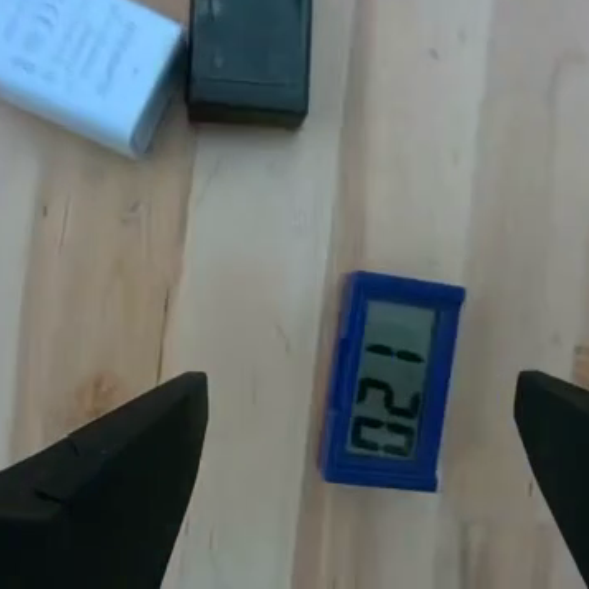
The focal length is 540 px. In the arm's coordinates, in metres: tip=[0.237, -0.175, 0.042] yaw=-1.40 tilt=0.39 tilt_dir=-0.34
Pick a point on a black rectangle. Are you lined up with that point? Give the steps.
Black rectangle: at (251, 28)
Going straight down, the gripper lands at: (315, 358)
Error right in the image: about -0.020 m
Error up in the image: about 0.091 m
Image right, in the arm's axes = (cos(yaw), sin(yaw)) = (cos(-1.40), sin(-1.40)) = (0.170, -0.985)
Image up, in the arm's axes = (-sin(yaw), cos(yaw)) = (0.985, 0.170)
Move = error right * image right + error up * image up = -0.020 * (0.170, -0.985) + 0.091 * (0.985, 0.170) = (0.086, 0.035) m
Target = tip + move = (0.237, -0.175) + (0.086, 0.035) = (0.323, -0.140) m
Distance to move = sqrt(0.086^2 + 0.035^2) = 0.093 m
Lined up (within 0.02 m)? 0.093 >= 0.02, so no
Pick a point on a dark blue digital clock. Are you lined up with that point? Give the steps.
Dark blue digital clock: at (398, 330)
Going straight down, the gripper lands at: (315, 358)
Error right in the image: about 0.021 m
Error up in the image: about 0.010 m
Image right, in the arm's axes = (cos(yaw), sin(yaw)) = (cos(-1.40), sin(-1.40)) = (0.170, -0.985)
Image up, in the arm's axes = (-sin(yaw), cos(yaw)) = (0.985, 0.170)
Move = error right * image right + error up * image up = 0.021 * (0.170, -0.985) + 0.010 * (0.985, 0.170) = (0.013, -0.019) m
Target = tip + move = (0.237, -0.175) + (0.013, -0.019) = (0.250, -0.194) m
Distance to move = sqrt(0.013^2 + (-0.019)^2) = 0.023 m
Lined up (within 0.02 m)? 0.023 >= 0.02, so no
